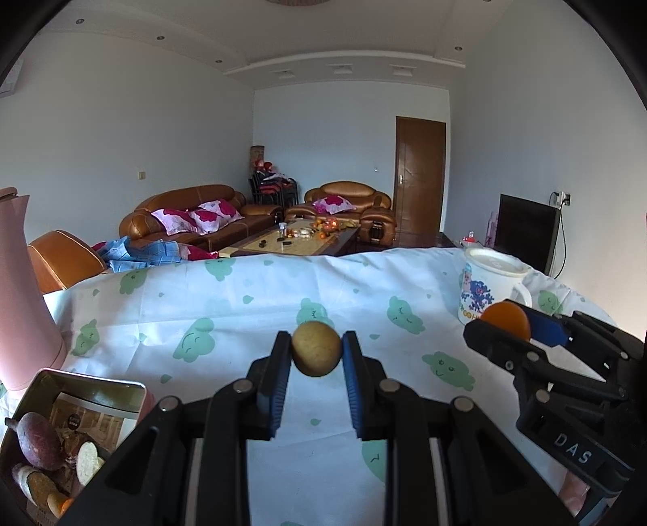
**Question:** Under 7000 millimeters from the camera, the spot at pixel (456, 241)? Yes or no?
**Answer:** Yes.

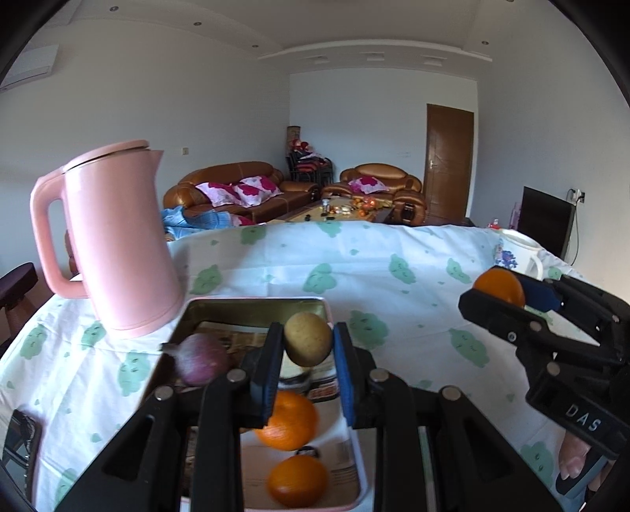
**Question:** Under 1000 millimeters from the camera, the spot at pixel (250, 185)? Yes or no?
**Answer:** No.

